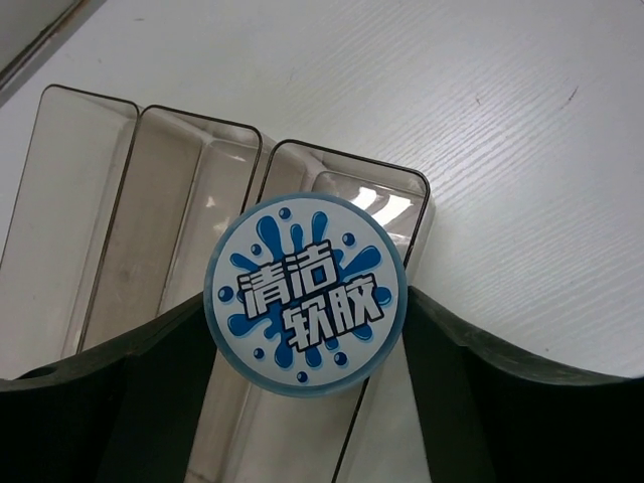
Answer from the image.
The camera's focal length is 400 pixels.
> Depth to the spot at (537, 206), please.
0.211 meters
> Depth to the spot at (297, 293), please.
0.123 meters
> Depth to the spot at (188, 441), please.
0.115 meters
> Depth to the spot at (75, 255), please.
0.296 meters
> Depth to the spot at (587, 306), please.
0.202 meters
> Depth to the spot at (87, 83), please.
0.317 meters
